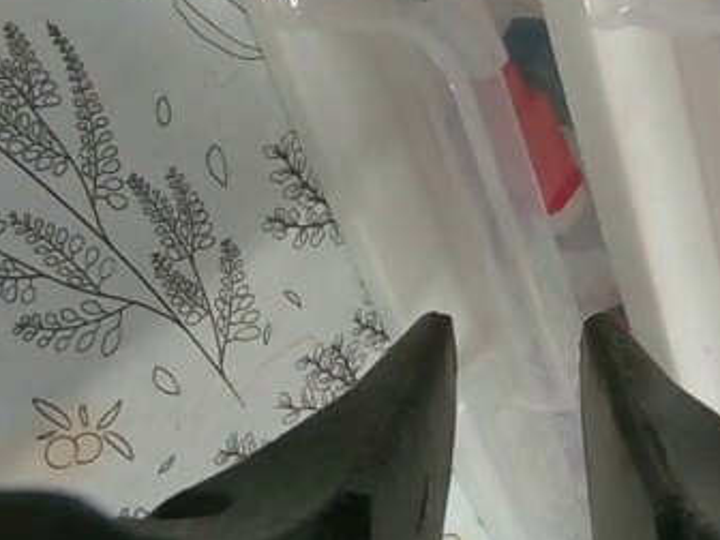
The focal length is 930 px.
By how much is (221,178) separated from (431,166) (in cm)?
4.3

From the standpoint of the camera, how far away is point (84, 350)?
15.3 centimetres

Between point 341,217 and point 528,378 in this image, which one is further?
point 528,378

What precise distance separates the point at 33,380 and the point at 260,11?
0.219 ft

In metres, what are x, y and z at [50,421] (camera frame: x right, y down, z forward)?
(-0.046, 0.023, 0.151)

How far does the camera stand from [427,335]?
0.426 ft

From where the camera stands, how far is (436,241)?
187 mm

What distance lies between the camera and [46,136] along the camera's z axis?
0.468 feet

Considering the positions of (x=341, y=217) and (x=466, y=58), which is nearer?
(x=466, y=58)

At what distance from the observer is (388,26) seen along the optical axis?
159mm

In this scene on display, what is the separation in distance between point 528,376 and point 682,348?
0.080 m

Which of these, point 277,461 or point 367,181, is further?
point 367,181

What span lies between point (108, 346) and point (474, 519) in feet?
0.337

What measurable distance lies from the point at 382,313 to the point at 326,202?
0.026 m

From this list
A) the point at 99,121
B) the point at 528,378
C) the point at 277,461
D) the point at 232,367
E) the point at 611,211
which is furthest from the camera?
the point at 528,378

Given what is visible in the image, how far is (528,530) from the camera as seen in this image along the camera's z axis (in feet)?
0.732

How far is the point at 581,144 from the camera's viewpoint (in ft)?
0.371

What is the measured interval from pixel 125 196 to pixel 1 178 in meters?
0.018

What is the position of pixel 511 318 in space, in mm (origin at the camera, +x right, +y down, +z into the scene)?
(33, 10, 199)

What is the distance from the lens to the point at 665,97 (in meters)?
0.108

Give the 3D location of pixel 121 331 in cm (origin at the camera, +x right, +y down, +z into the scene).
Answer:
(-3.7, 0.9, 15.6)

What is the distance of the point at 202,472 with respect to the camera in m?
0.170

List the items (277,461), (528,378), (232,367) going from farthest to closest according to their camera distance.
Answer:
(528,378) → (232,367) → (277,461)
